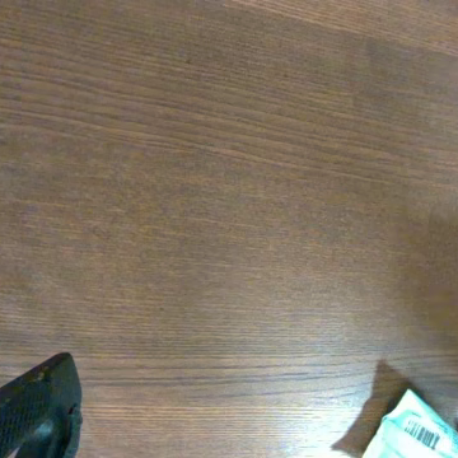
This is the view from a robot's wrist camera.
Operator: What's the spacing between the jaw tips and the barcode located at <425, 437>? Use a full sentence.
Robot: From the fingertips, the distance to the barcode located at <425, 437> comes to 280mm.
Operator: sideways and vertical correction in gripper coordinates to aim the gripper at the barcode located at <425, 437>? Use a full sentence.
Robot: The in-plane displacement from the gripper axis to the barcode located at <425, 437> amounts to 122mm to the right and 209mm down.
